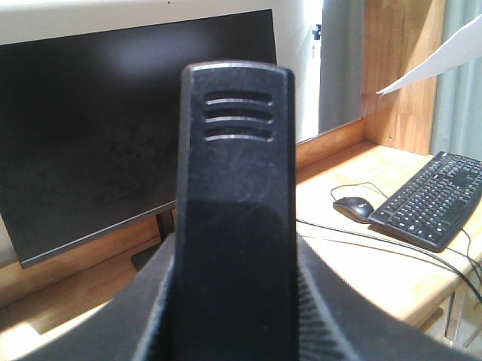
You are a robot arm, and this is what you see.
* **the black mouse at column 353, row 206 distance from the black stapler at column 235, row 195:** 82.1cm
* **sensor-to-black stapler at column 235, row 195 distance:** 8.9cm
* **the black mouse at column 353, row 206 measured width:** 5.5cm
